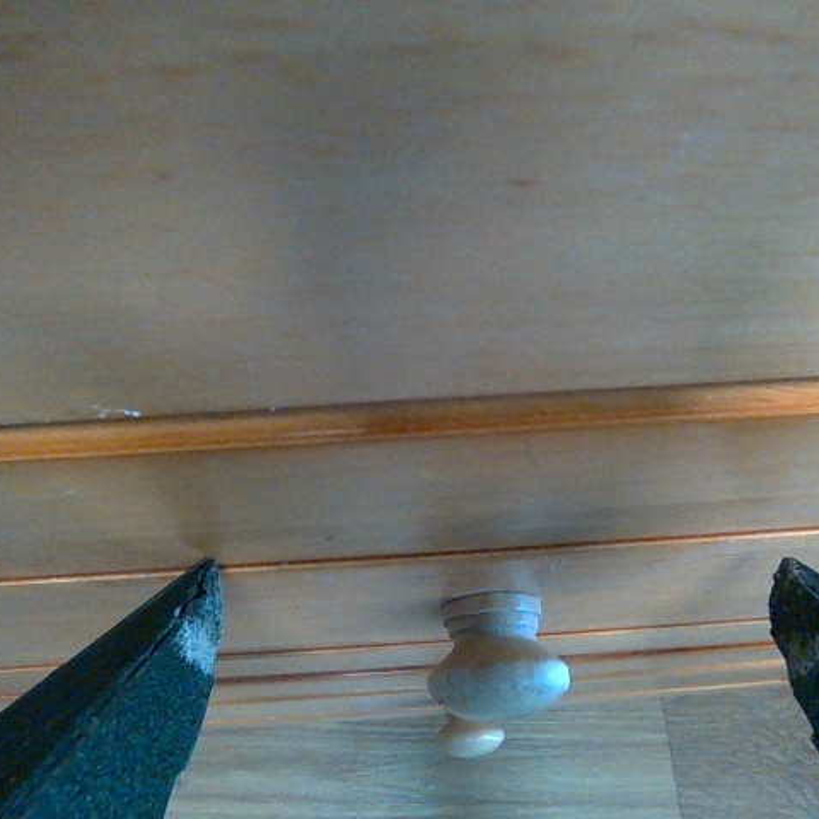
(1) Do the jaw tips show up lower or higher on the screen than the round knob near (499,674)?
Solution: Higher.
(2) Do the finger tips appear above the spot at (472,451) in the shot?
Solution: No.
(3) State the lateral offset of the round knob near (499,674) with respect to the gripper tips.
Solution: 0.005 meters to the right.
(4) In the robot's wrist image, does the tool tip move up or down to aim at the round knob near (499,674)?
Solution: Down.
